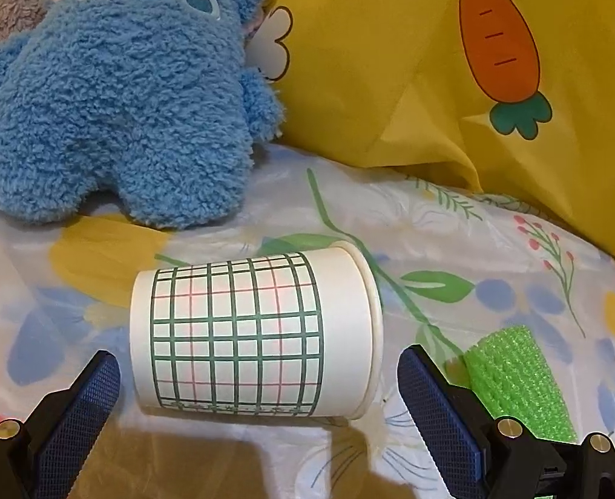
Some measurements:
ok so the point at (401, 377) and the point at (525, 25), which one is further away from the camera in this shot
the point at (525, 25)
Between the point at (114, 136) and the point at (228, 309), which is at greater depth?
the point at (114, 136)
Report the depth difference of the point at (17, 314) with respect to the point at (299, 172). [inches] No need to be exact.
-5 inches
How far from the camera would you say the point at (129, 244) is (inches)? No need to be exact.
7 inches
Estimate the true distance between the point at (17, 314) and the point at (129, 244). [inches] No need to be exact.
3 inches
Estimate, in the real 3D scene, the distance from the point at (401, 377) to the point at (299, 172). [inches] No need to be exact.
7 inches
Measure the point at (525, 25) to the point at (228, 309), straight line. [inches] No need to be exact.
13 inches
